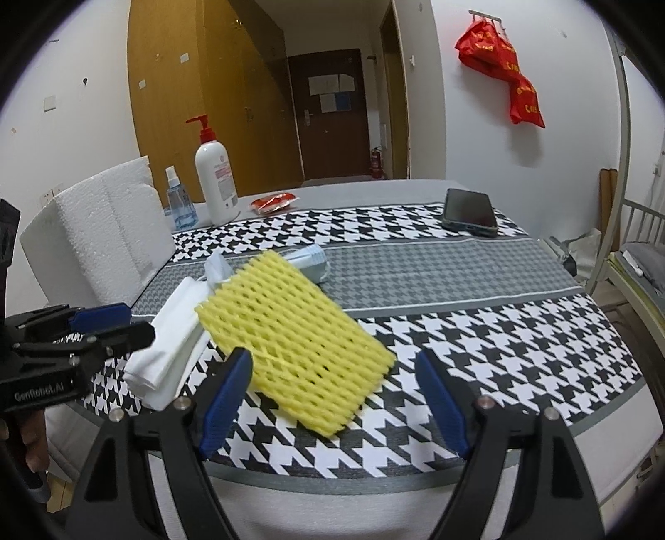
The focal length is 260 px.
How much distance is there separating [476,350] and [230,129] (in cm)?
184.3

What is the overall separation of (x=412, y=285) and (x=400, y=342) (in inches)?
2.61

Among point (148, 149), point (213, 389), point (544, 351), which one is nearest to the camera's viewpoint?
point (213, 389)

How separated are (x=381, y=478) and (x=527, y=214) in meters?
1.688

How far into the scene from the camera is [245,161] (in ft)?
5.510

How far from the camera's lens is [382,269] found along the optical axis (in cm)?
24.1

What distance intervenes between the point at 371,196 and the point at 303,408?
1.254ft

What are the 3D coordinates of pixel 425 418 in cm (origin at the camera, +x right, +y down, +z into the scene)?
(5.1, 7.5, 12.0)

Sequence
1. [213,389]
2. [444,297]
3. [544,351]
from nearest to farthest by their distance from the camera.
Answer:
[213,389]
[544,351]
[444,297]

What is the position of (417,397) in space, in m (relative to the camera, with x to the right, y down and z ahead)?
(0.049, 0.067, 0.132)

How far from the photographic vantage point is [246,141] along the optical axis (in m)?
1.669

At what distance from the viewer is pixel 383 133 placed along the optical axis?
9.309ft

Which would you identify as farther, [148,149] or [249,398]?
[148,149]

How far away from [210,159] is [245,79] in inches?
76.11

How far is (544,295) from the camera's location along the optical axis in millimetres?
178

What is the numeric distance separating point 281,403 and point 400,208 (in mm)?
327

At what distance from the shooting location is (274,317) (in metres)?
0.146

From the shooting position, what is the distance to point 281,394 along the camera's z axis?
0.403 ft

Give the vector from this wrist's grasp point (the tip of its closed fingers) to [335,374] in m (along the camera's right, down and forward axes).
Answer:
(0.000, 0.013, 0.003)

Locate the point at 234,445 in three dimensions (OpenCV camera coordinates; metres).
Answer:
(-0.056, 0.093, 0.116)

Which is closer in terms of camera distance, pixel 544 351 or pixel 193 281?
pixel 544 351

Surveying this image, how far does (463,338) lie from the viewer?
0.161m

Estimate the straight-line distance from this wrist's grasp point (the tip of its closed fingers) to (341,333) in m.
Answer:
0.020

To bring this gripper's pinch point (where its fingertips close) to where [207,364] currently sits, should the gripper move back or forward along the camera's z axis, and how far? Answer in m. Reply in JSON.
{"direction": "forward", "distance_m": 0.037}

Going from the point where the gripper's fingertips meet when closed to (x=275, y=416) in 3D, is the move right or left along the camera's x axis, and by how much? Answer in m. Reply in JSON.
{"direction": "left", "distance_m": 0.035}

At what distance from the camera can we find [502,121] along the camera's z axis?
0.909m

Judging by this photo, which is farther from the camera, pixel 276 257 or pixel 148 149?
pixel 148 149
